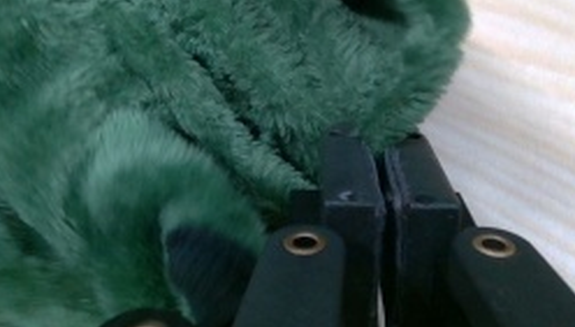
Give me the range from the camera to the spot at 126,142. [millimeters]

About 98 millimeters

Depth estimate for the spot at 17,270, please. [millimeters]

About 110 millimeters

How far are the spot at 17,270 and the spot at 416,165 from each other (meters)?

About 0.084 meters

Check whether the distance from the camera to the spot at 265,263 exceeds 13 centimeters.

No

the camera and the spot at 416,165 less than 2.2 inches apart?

No

